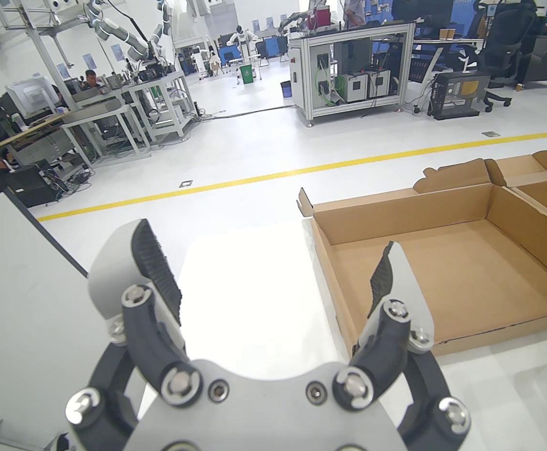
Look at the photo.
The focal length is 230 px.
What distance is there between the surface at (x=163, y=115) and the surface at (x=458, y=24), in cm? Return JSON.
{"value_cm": 384.5}
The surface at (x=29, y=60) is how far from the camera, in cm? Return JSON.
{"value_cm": 325.1}
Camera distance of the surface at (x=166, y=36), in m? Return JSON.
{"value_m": 3.899}
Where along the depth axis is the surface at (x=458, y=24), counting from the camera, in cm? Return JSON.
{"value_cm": 236.2}
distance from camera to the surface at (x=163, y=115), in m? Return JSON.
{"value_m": 3.361}
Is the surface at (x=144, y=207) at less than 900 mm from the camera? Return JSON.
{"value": false}
